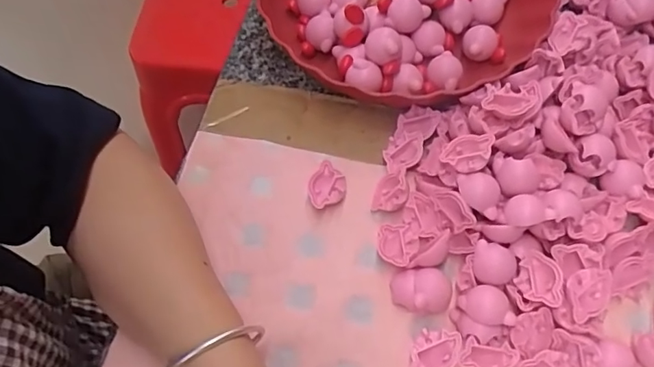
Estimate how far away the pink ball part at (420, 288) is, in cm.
34.6
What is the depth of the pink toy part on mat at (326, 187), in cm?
38.3
